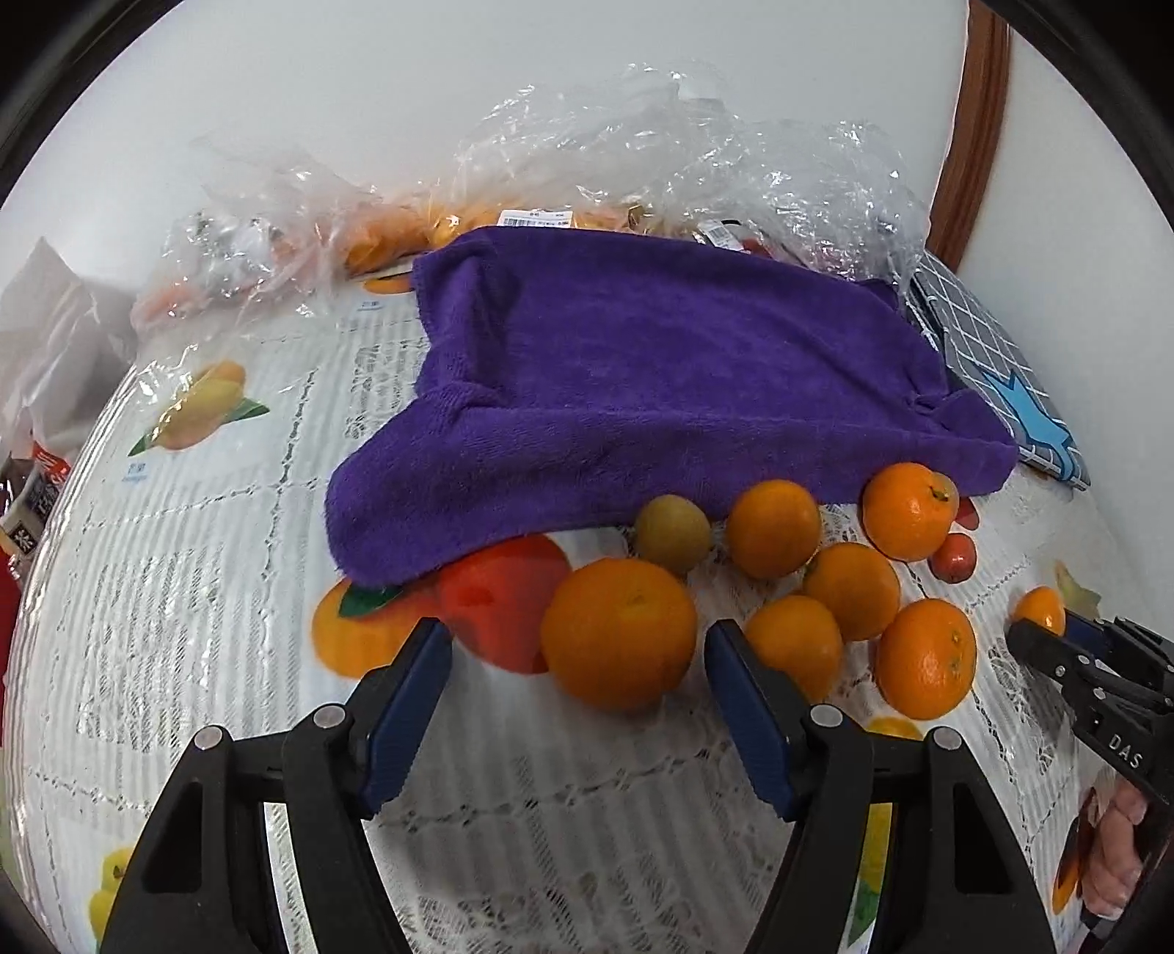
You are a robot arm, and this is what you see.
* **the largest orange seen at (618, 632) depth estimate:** 0.101m
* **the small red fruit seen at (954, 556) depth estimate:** 0.147m
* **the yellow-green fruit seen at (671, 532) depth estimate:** 0.134m
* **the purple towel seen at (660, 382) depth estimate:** 0.207m
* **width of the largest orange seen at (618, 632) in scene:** 0.038m
